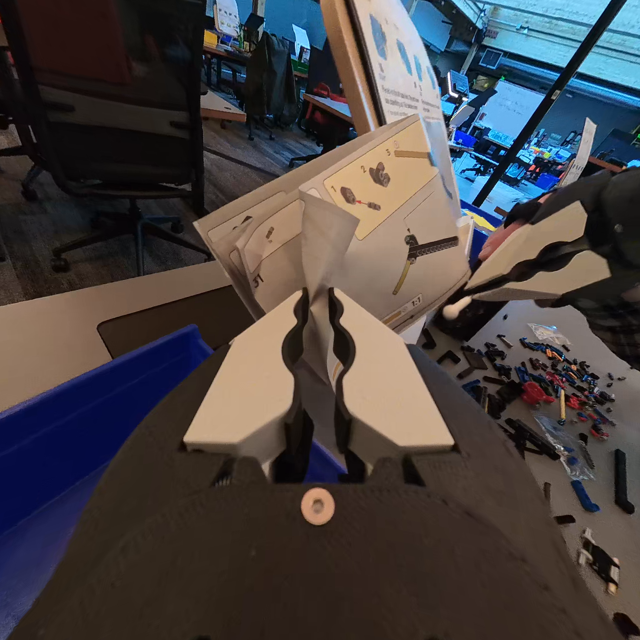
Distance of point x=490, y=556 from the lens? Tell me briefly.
43 millimetres, roughly.
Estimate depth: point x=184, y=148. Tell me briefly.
The depth is 1040 millimetres.
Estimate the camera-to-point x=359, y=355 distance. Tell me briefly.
90 millimetres from the camera.
